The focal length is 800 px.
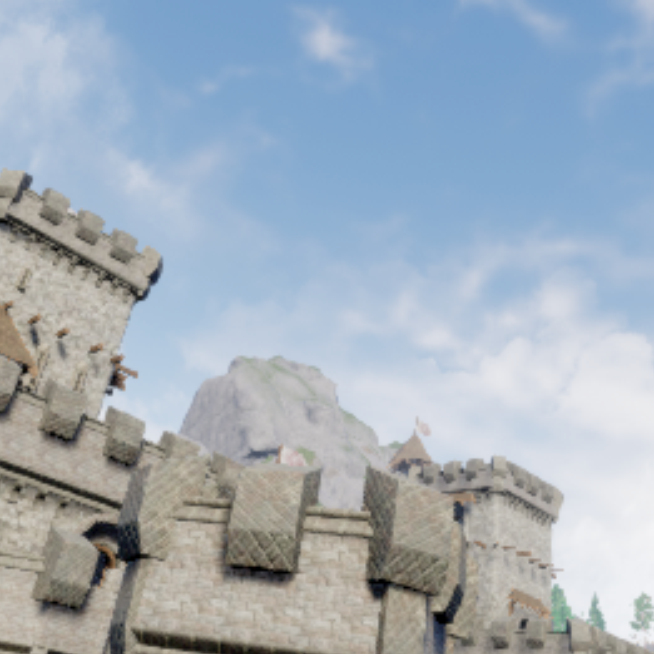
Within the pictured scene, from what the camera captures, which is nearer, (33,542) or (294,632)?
(294,632)

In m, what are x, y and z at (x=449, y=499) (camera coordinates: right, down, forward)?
(2.40, 3.34, 16.24)

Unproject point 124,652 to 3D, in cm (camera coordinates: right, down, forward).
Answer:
(-386, 611, 1604)

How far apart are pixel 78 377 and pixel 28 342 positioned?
11.8ft

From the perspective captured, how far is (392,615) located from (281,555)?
7.55 feet

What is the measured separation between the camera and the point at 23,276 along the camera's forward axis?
4623cm

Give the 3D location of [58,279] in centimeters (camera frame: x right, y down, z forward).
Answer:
(-1610, -295, 4803)

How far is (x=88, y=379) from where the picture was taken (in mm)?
48244

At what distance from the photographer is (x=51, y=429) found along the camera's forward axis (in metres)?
32.1

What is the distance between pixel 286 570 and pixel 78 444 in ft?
64.6

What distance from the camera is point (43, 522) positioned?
3189 cm

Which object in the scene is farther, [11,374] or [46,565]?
[11,374]

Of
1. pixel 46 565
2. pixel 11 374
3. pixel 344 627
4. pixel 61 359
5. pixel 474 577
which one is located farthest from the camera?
pixel 61 359

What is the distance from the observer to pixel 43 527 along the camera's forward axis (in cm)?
3185

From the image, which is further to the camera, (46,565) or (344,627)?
(46,565)

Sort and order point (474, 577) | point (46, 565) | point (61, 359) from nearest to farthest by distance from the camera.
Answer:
point (474, 577), point (46, 565), point (61, 359)

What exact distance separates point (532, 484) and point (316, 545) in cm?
6784

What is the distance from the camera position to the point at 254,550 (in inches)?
628

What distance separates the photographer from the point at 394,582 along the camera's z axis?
50.2 ft

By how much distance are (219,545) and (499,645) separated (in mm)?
53648

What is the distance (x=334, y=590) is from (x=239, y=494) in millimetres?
2566

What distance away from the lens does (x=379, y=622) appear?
15.2 meters

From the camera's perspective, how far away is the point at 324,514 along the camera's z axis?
645 inches
